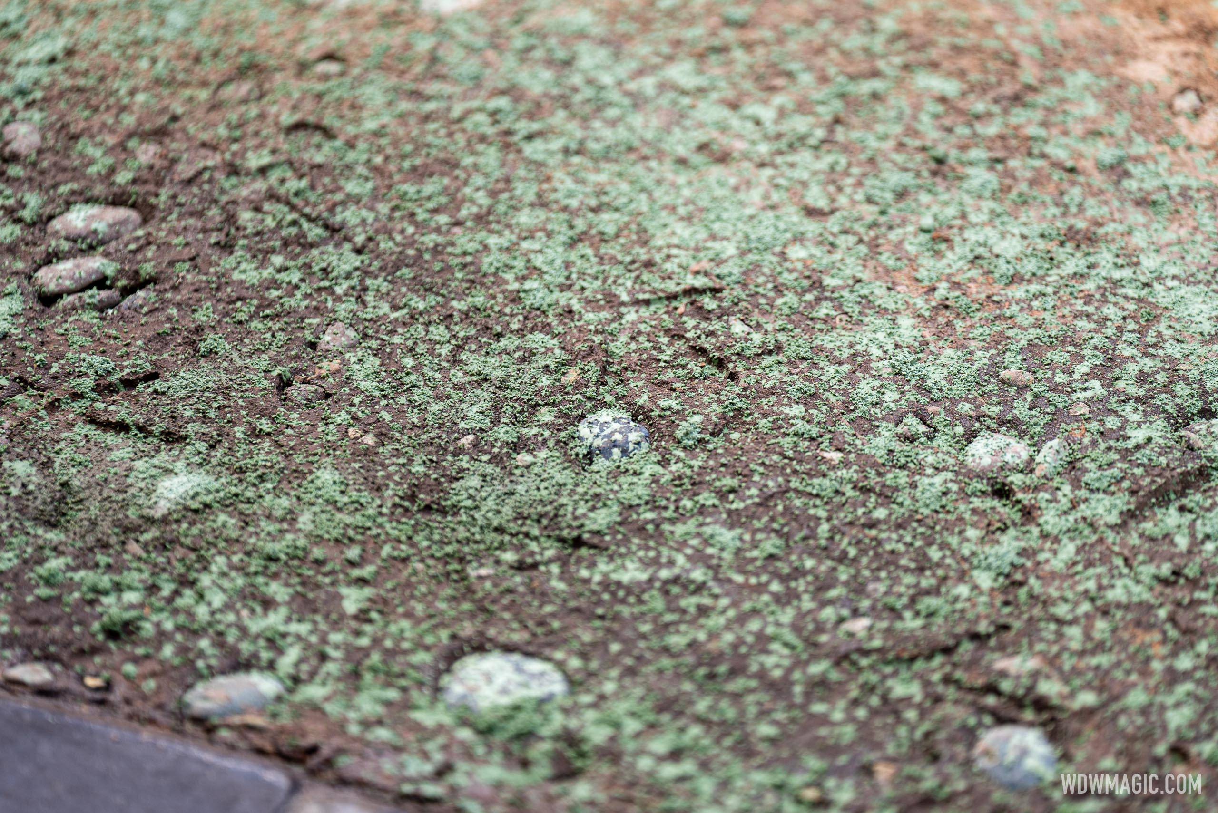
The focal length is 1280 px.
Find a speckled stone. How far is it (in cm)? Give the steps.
Location: (502, 681)
Edge pixels: (444, 684), (565, 677)
Span in pixels = sqrt((565 - 444)**2 + (684 - 677)**2) = 121 px
Physical span ~ 4.8 cm
Distance = focal length * physical span / span in pixels = 1280 * 4.8 / 121 = 50.8 cm
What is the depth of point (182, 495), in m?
0.566
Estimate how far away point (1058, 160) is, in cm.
72.0
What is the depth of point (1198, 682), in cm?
49.4
